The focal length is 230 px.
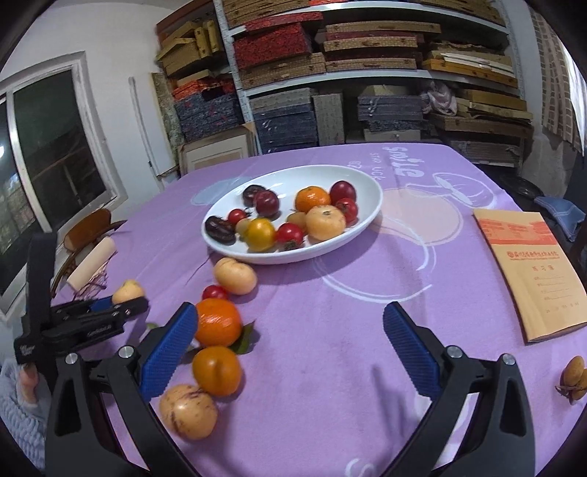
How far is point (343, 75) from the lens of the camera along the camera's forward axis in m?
0.997

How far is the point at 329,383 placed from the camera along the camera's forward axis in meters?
0.139

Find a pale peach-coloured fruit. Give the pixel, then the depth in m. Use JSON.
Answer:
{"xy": [235, 276], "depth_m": 0.208}

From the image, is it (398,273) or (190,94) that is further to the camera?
(190,94)

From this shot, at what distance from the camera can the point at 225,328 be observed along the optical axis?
16.6 cm

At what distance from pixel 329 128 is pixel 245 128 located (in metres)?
0.524

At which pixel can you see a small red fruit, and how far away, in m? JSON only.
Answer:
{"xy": [214, 292], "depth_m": 0.209}

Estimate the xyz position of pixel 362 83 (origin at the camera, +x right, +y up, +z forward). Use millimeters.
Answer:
(448, 978, 1087)

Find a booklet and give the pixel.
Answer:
(528, 271)

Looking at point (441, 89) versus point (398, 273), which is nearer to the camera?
point (398, 273)

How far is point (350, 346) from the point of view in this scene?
160 mm

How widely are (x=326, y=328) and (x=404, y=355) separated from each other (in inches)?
4.06

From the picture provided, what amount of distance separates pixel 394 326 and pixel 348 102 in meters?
1.475

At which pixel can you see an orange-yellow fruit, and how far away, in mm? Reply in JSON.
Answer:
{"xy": [217, 370], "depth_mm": 133}

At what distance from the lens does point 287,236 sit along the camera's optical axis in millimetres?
243

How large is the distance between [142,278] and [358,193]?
0.357 m

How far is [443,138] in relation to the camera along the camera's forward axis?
102.3cm

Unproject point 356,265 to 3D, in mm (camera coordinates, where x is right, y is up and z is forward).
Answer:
(71, -25, 232)

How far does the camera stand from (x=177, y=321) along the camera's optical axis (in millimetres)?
87

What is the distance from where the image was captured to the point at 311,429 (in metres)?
0.112

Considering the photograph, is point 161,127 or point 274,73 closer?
point 274,73

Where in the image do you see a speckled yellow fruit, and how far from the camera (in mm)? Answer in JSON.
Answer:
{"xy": [189, 410], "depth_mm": 107}

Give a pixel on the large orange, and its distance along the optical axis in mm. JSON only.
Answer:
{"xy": [217, 321], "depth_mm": 166}
